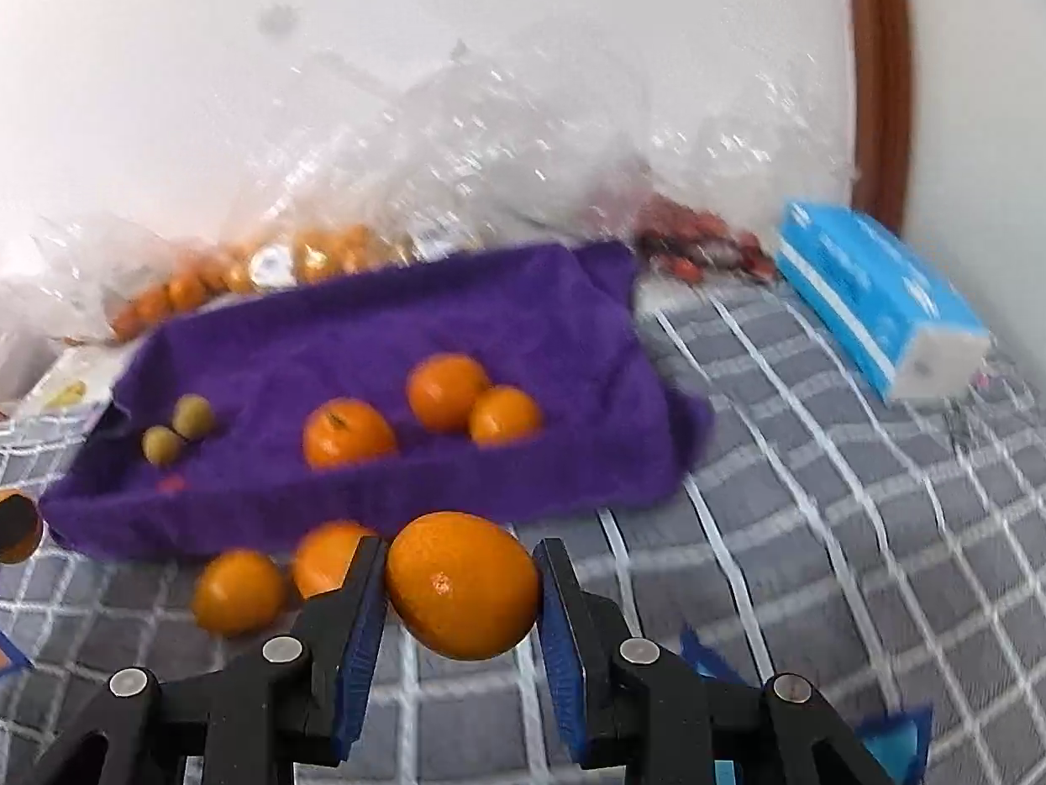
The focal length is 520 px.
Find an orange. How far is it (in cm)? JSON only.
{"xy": [462, 582], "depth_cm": 9.7}
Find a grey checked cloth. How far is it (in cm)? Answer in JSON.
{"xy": [896, 555], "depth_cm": 15.3}
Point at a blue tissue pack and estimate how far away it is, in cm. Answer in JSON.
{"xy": [892, 329], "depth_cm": 20.1}
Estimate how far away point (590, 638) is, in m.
0.082
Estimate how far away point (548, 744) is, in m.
0.142
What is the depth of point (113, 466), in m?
0.270
